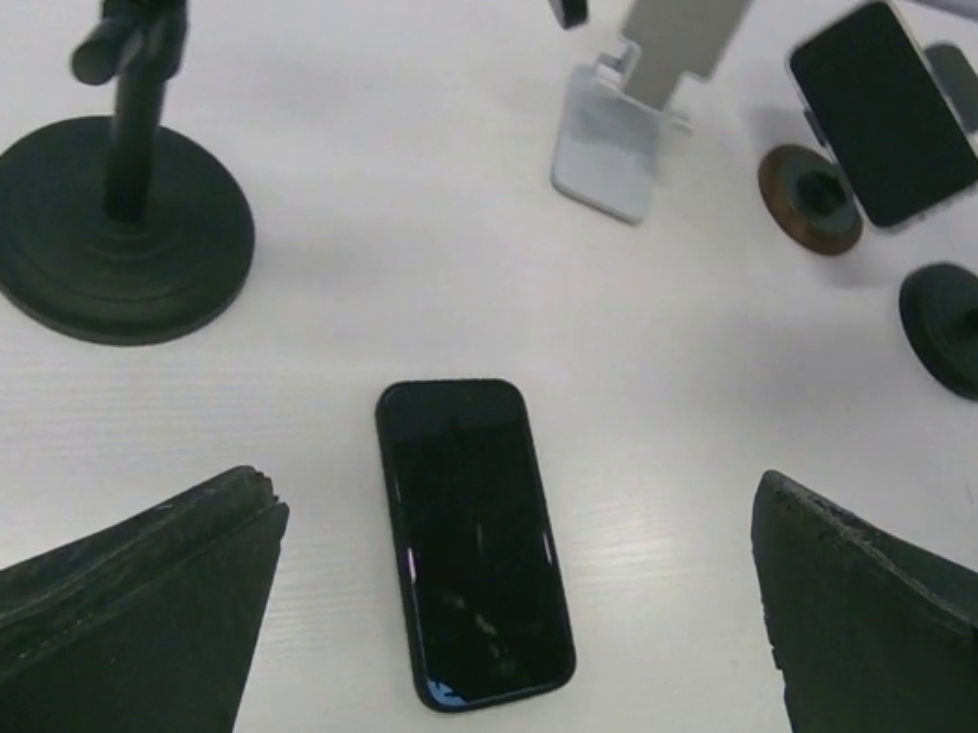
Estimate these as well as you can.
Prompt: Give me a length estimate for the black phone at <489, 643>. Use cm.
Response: It's about 15.1 cm long.

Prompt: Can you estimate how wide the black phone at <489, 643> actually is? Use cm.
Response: Maybe 7.5 cm.

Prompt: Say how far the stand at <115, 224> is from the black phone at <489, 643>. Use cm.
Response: My estimate is 24.5 cm.

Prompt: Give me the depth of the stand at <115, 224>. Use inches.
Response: The stand at <115, 224> sits about 13.6 in away.

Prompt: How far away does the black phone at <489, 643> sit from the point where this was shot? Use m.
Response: I'd say 0.355 m.

